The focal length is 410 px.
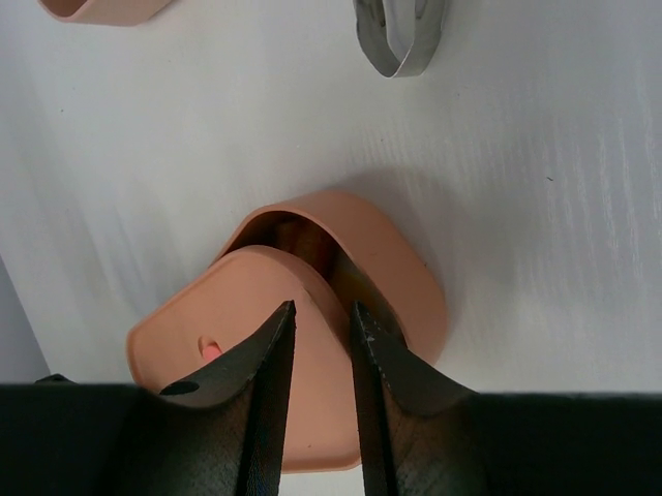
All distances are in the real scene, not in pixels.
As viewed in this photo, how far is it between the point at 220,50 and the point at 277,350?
173 mm

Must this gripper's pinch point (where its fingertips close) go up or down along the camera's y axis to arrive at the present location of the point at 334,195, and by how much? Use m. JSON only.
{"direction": "up", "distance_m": 0.045}

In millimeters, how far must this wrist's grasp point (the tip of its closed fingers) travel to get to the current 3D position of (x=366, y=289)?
31

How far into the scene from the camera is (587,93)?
4.95 inches

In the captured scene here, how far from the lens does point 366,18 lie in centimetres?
14.4

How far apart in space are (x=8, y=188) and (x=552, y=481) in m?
0.58

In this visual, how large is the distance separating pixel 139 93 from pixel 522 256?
24.6 centimetres

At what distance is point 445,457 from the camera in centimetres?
4.4

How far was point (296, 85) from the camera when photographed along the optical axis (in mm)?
187

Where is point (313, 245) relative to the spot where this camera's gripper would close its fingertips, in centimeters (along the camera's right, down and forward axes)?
(-0.4, -2.3, 3.6)

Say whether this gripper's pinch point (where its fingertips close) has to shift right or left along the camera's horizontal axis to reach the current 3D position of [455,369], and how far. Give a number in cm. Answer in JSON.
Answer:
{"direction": "right", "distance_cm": 6.1}

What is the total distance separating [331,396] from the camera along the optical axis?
0.537 feet

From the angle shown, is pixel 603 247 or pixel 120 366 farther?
pixel 120 366

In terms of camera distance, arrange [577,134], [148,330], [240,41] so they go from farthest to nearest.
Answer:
[148,330] > [240,41] > [577,134]

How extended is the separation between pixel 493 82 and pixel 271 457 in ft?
0.44

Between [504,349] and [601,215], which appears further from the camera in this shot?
[504,349]

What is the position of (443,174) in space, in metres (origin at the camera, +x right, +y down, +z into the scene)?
(0.045, -0.031, 0.161)

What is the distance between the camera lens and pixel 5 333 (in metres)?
0.61

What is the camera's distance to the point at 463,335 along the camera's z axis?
179mm

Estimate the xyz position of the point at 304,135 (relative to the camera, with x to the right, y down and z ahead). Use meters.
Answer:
(-0.013, -0.055, 0.194)

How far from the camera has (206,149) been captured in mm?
238

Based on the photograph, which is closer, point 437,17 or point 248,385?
point 248,385

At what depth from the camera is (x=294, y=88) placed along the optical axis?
189 millimetres

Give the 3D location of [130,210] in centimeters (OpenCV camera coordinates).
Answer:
(-15.5, -3.2, 31.2)

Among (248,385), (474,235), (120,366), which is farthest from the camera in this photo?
(120,366)

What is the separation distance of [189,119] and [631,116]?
21.3cm

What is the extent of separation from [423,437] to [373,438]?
0.113ft
